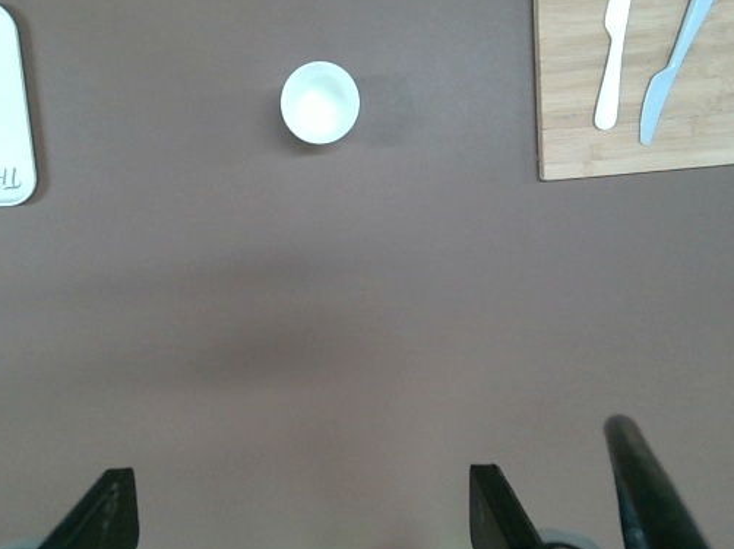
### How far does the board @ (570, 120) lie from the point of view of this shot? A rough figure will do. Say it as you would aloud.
Twenty-four inches

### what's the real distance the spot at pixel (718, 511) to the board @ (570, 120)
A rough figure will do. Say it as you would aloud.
Twenty-one inches

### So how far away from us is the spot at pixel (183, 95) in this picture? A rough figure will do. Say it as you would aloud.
Twenty-four inches

